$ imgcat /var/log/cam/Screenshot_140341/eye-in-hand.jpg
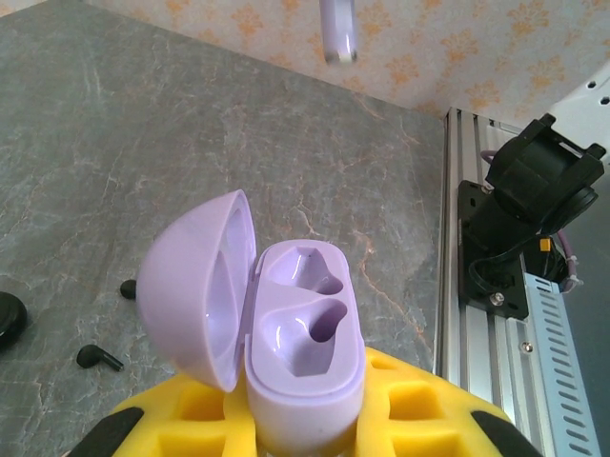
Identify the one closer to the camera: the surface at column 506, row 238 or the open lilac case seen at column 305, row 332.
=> open lilac case seen at column 305, row 332
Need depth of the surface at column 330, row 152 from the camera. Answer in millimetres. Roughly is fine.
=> 500
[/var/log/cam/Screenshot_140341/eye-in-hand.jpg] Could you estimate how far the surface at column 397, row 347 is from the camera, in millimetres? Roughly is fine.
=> 331
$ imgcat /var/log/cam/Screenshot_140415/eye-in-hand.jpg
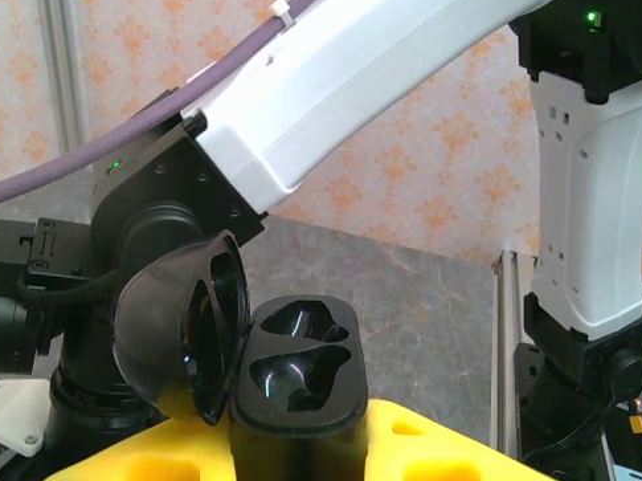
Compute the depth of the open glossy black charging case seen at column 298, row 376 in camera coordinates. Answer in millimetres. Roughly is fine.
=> 82
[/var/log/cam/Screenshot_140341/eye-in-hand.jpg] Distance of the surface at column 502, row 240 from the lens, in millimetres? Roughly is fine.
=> 395
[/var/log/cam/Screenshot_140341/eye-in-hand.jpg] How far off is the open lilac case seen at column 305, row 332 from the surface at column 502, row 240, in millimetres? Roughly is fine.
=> 389
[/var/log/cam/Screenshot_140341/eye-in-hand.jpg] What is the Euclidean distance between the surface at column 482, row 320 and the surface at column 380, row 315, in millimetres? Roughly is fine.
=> 109
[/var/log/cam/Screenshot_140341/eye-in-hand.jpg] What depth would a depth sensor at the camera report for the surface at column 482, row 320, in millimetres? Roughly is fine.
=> 370
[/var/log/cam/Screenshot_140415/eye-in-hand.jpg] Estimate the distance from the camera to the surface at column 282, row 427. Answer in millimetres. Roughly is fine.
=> 66
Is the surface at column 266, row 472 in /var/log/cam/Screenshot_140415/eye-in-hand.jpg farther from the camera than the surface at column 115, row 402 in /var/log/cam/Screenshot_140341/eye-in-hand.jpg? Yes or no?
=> no
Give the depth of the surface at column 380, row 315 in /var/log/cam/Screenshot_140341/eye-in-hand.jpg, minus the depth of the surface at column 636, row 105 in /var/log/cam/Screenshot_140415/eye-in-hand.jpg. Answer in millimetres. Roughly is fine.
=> 73
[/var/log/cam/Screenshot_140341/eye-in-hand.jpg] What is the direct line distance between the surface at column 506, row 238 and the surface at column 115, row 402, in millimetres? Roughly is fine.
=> 386
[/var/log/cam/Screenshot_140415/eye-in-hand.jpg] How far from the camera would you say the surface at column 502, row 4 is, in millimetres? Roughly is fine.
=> 223
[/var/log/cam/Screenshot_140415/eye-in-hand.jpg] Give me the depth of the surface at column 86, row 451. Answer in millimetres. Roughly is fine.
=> 258
